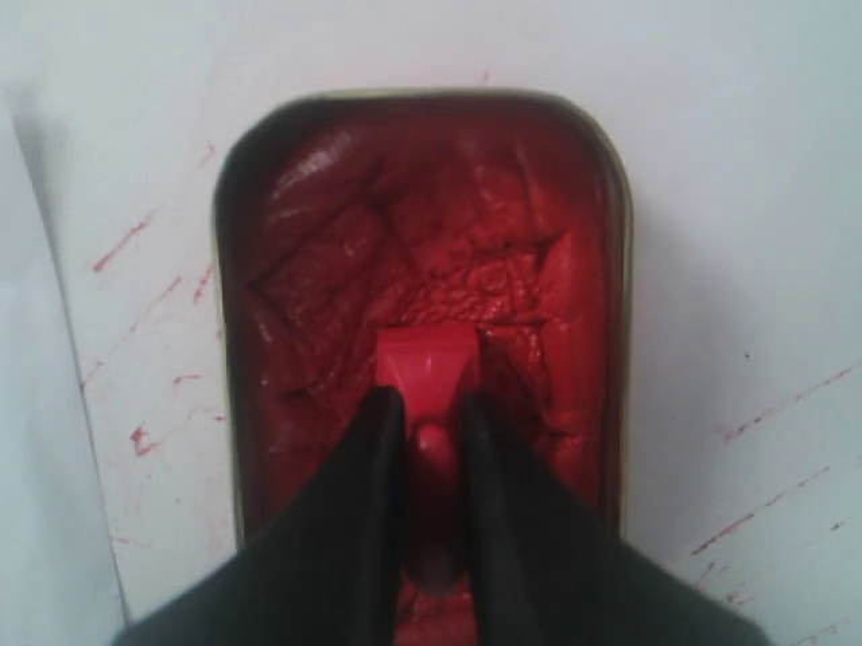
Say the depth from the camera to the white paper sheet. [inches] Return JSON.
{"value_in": 6.3}
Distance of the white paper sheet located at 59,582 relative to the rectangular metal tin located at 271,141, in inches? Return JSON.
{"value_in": 4.7}
